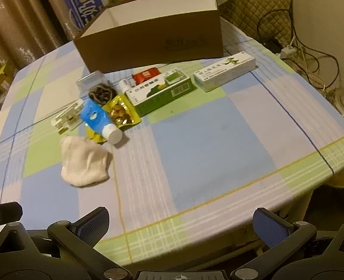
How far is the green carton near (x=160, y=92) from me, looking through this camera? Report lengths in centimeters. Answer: 39.8 cm
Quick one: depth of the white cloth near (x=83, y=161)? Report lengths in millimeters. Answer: 331 mm
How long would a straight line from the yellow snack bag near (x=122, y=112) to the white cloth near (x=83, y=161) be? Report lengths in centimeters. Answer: 12.3 cm
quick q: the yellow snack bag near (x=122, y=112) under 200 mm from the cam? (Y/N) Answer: N
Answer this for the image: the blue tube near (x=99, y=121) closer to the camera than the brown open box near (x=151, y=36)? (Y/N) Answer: Y
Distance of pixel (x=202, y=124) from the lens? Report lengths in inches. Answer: 14.4 in
